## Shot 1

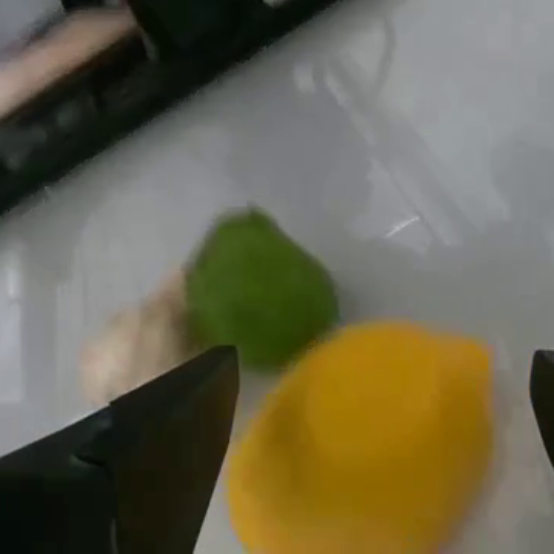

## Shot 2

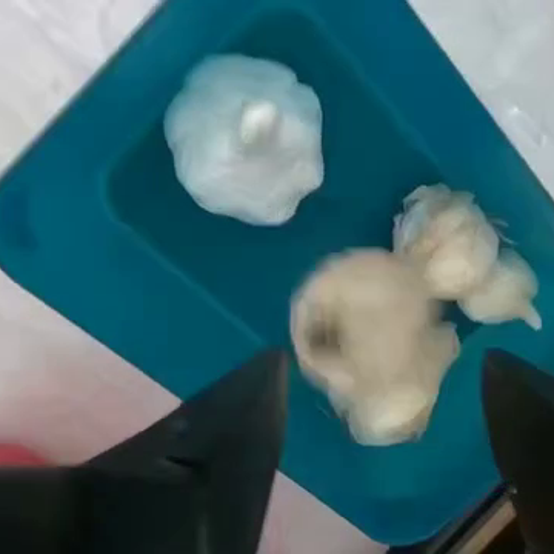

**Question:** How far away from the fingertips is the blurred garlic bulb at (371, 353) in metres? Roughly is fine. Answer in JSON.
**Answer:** {"answer_m": 0.07}

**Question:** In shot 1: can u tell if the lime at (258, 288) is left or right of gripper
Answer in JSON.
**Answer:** {"answer": "left"}

